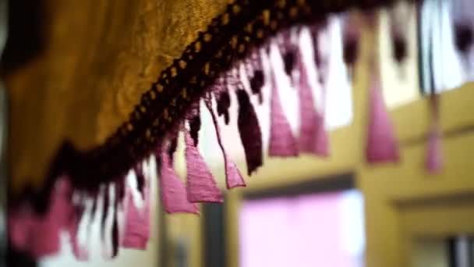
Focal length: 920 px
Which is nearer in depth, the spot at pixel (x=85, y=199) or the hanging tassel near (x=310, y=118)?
The hanging tassel near (x=310, y=118).
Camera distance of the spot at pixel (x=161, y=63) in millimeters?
531 mm.
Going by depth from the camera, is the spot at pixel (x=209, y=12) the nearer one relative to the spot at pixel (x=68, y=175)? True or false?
True.
